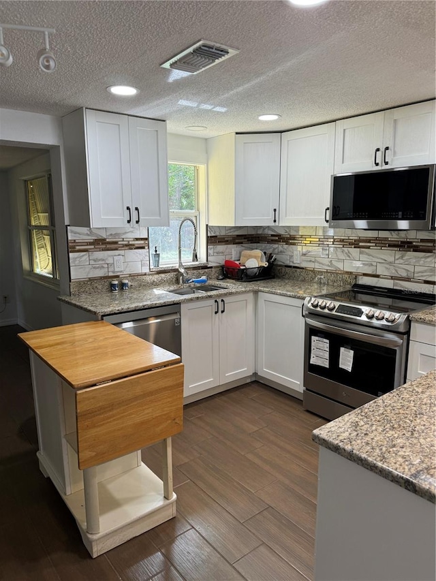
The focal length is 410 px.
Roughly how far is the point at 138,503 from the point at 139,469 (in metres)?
0.30

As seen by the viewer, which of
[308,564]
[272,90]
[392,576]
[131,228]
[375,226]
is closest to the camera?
[392,576]

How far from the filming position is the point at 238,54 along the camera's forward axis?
6.30 ft

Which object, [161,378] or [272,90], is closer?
[161,378]

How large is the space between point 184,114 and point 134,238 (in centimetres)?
115

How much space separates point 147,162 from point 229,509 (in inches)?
101

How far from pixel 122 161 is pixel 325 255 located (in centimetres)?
197

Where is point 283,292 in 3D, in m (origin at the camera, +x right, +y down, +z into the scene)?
(0.54, 0.02, 3.39)

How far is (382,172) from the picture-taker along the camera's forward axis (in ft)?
9.40

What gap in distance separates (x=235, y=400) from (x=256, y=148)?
2279 mm

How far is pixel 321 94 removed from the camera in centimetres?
257

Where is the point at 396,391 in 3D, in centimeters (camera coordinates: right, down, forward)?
(64, 37, 147)

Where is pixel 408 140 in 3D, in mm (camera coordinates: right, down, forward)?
(1308, -1029, 2799)

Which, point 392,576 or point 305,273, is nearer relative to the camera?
point 392,576

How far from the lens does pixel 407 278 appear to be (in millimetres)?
3189

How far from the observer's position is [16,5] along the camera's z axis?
1463 mm

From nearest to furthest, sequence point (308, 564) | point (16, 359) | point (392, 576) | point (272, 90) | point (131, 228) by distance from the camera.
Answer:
point (392, 576) < point (308, 564) < point (272, 90) < point (131, 228) < point (16, 359)

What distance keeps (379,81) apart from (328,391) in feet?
6.92

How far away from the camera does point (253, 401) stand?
3.46 m

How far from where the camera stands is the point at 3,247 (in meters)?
5.80

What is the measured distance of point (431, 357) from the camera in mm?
2502

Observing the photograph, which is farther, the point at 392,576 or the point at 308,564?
the point at 308,564

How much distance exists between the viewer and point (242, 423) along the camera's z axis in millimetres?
3094
